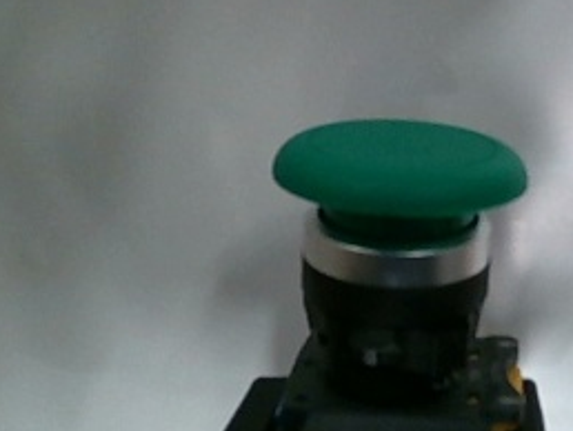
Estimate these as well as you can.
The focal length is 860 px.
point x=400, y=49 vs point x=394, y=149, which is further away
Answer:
Point x=400, y=49
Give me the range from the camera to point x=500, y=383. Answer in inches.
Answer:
Approx. 5.4 in
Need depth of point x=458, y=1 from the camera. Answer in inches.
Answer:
Approx. 6.8 in
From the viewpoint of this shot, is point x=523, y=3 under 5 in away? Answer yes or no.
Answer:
No
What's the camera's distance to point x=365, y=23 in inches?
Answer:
Approx. 7.0 in
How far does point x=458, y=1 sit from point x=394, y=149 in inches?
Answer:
Approx. 2.3 in
